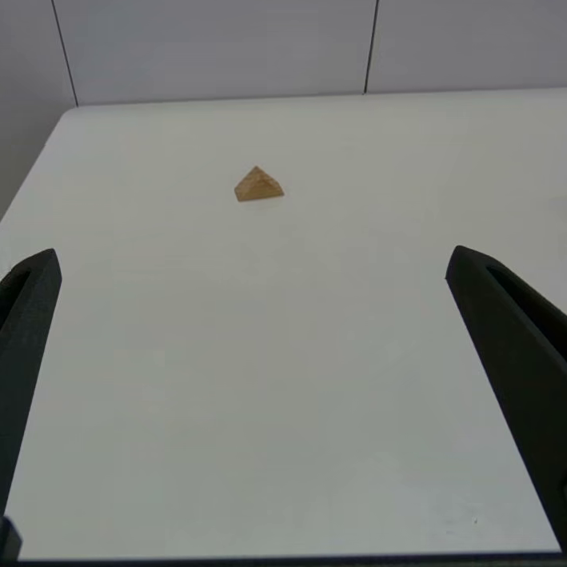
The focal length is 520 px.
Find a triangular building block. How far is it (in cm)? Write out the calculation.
Location: (259, 185)
Edge pixels: (236, 186), (275, 180)
Size in the image = √((275 - 236)² + (186 - 180)²) = 39 px
Physical size ≈ 4.0 cm
Depth = focal length · physical size / size in the image = 520 · 4.0 / 39 = 53.3 cm
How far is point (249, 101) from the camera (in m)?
0.703
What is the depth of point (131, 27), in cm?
65.9
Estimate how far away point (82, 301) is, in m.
0.423
